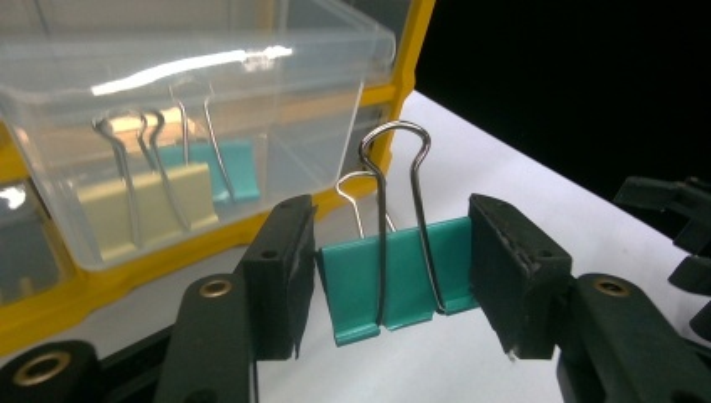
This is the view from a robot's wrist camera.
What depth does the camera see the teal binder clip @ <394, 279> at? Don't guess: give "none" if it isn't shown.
8.6 centimetres
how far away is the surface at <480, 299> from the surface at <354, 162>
26.5 centimetres
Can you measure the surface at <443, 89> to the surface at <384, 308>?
128.9 centimetres
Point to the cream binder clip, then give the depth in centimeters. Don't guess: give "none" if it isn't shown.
<156, 209>, 13.3 centimetres
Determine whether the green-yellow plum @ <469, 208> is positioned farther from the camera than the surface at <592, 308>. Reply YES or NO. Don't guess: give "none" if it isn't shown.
none
